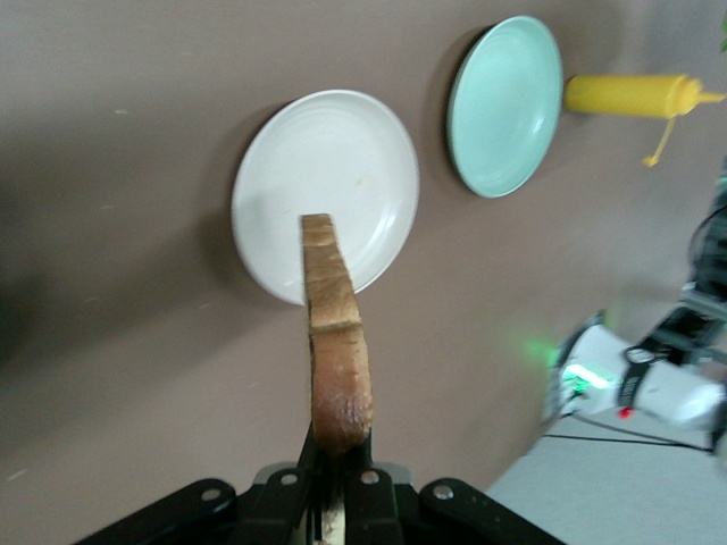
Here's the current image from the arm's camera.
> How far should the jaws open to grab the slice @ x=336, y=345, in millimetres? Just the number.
17
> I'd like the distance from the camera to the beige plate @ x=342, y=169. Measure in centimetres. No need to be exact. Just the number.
43
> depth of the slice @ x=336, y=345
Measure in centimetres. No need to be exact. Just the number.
13
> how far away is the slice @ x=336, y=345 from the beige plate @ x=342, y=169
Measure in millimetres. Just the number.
321
